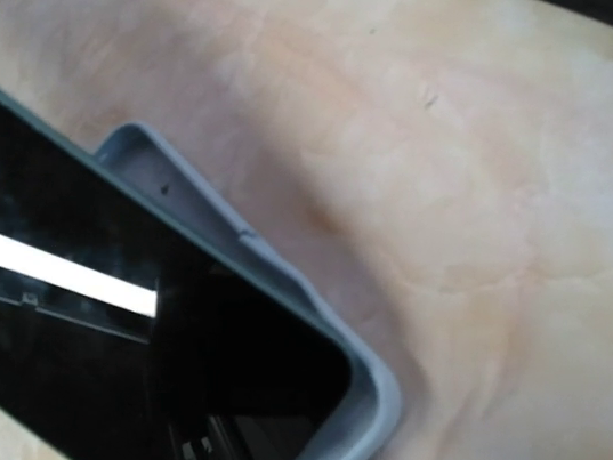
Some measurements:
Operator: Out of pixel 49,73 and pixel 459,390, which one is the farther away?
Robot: pixel 49,73
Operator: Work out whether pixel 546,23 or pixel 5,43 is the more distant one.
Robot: pixel 5,43
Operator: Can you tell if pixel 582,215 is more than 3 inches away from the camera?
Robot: yes
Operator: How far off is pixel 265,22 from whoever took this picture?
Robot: 8.3 inches
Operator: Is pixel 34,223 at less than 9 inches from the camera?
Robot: yes
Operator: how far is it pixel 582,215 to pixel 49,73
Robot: 9.9 inches
